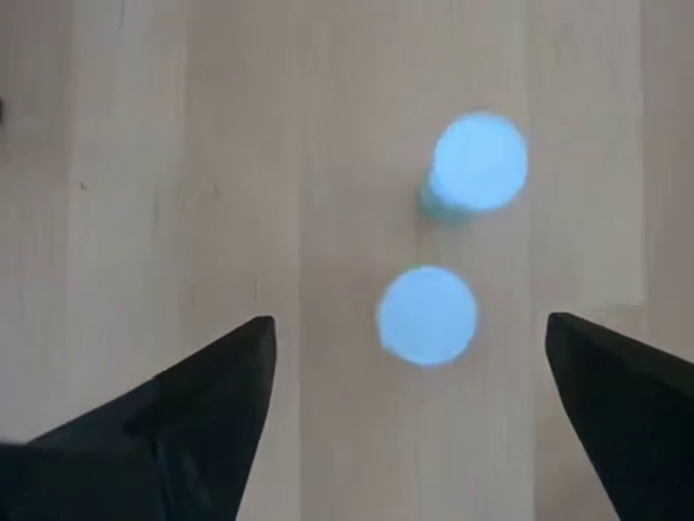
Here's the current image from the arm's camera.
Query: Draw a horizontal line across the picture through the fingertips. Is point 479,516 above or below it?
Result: In the picture, point 479,516 is below the fingertips.
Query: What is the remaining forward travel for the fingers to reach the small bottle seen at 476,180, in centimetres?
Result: Around 3.2 centimetres to go.
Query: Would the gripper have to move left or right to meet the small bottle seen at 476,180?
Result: Should be right.
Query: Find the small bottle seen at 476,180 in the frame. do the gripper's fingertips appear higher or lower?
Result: The gripper's fingertips are lower in the frame.
